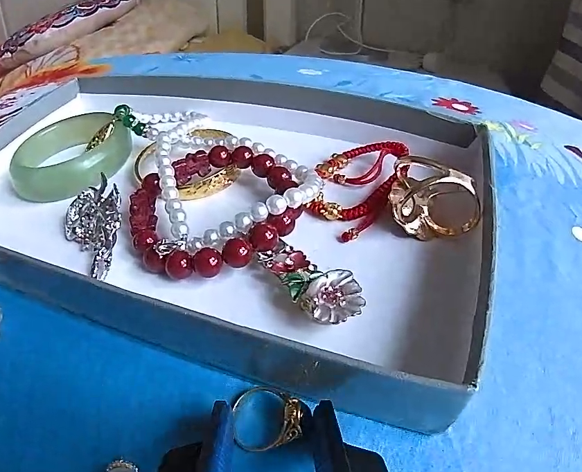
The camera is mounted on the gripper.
Prompt: Range to the point at (22, 262)? [inches]
Response: 5.4 inches

Prompt: which is nearer, the point at (87, 332) or the point at (90, 435)
Response: the point at (90, 435)

Prompt: Which lies at the greater depth: the point at (84, 169) or the point at (415, 426)?
Response: the point at (84, 169)

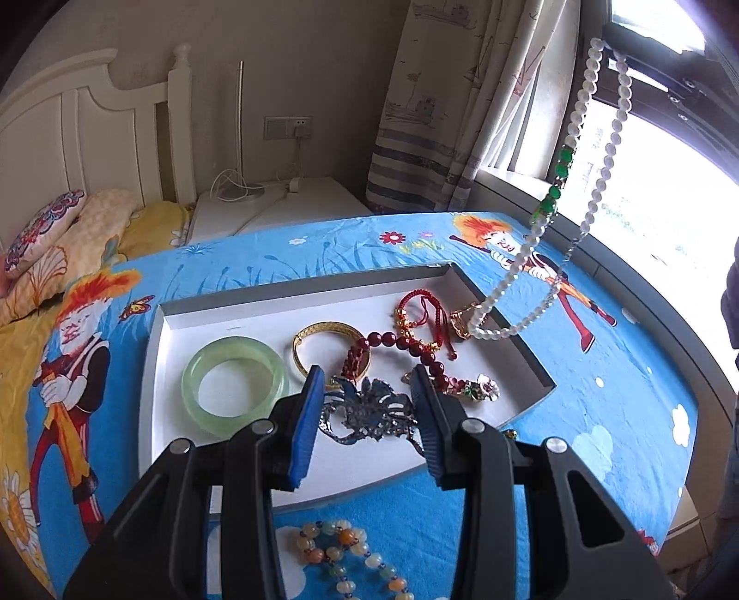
Prompt: Range to the point at (181, 336)? [inches]
Response: 8.1 inches

Prompt: which is nearer, the point at (416, 202) or the point at (162, 228)
Response: the point at (162, 228)

Prompt: Which lies at the greater depth: the point at (404, 321) or the point at (260, 261)?
Response: the point at (260, 261)

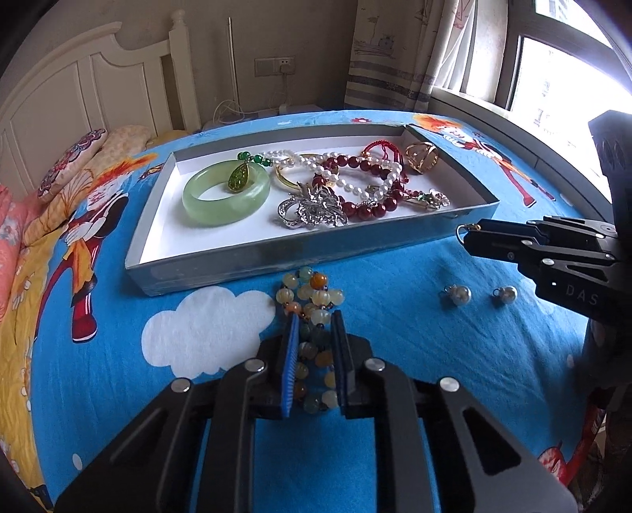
Prompt: Range to the point at (386, 61)? [inches]
Response: 24.0 inches

Prompt: which is nearer, the point at (339, 435) or the point at (275, 142)
Response: the point at (339, 435)

Prompt: Which lies at the greater depth: the point at (418, 180) or the point at (109, 259)?
Response: the point at (418, 180)

